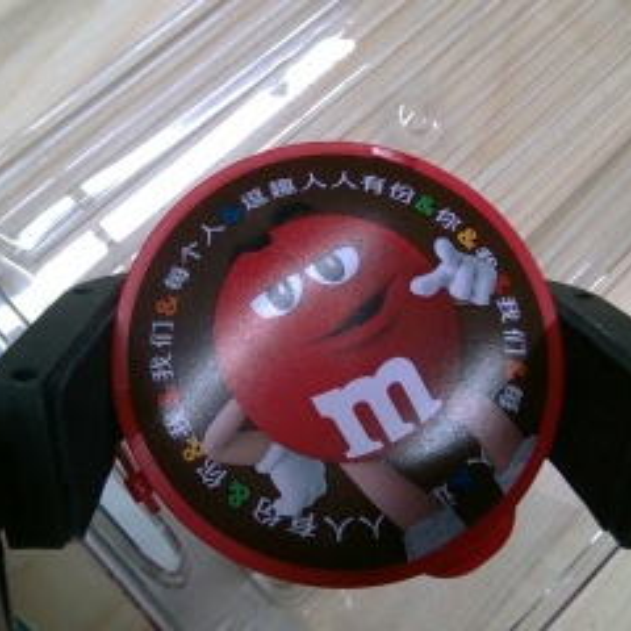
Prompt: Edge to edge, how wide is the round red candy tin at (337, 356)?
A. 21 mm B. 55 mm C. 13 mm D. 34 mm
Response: B

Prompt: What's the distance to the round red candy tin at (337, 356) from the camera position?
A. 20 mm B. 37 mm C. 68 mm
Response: C

